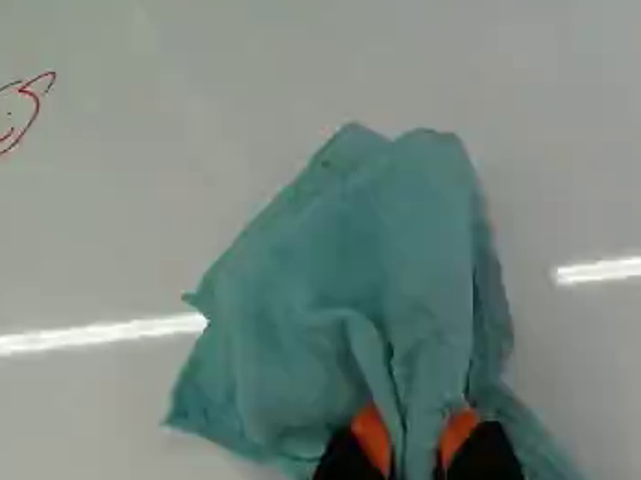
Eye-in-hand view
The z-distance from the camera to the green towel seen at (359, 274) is 6.4 inches.
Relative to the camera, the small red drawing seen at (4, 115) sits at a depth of 14.5 inches.
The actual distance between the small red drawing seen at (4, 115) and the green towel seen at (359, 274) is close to 12.5 inches.
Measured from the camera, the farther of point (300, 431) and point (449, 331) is point (300, 431).
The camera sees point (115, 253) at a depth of 11.2 inches.
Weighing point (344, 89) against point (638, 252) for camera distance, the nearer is point (638, 252).
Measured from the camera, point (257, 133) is 12.0 inches away.
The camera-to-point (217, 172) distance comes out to 11.7 inches.
